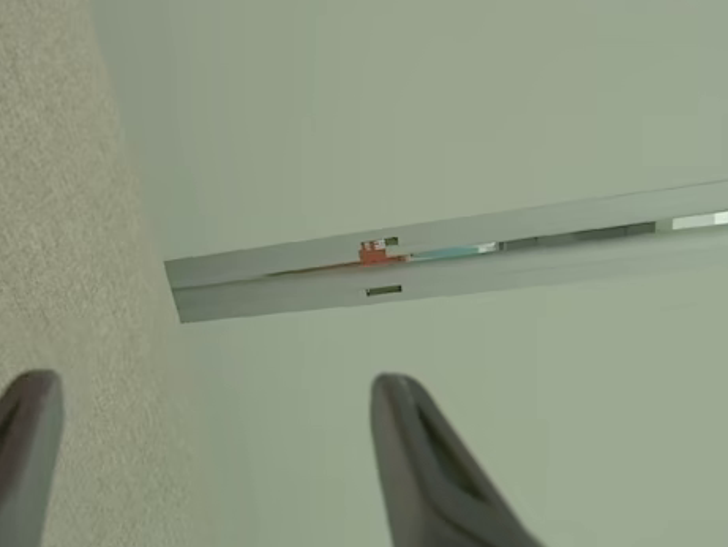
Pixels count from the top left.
Question: Pick the nearer of pixel <52, 279> and pixel <315, 165>.
Answer: That's pixel <52, 279>.

Question: Depth-wise, how much farther is pixel <534, 359> than pixel <123, 75>? No need to be exact.
Answer: 12 cm more distance.

Question: Report the depth value at pixel <117, 182>. No need to be exact.
Answer: 36 cm or so.

